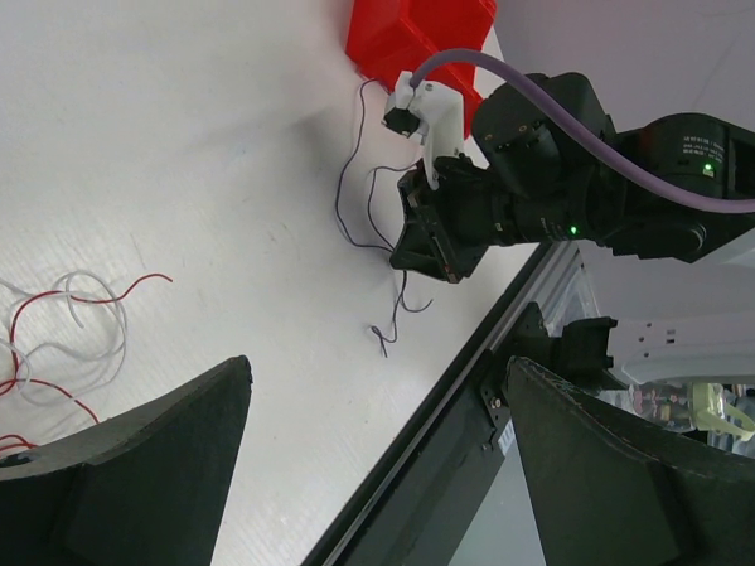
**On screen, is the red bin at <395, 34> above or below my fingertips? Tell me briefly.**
In the image, the red bin at <395, 34> is above the fingertips.

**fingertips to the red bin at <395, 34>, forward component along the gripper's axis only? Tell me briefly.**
37.3 cm from the fingertips.

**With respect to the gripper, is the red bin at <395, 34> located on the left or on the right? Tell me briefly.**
Right, judging by the image.

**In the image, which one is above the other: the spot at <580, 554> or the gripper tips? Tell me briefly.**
In the image, the gripper tips are above the spot at <580, 554>.

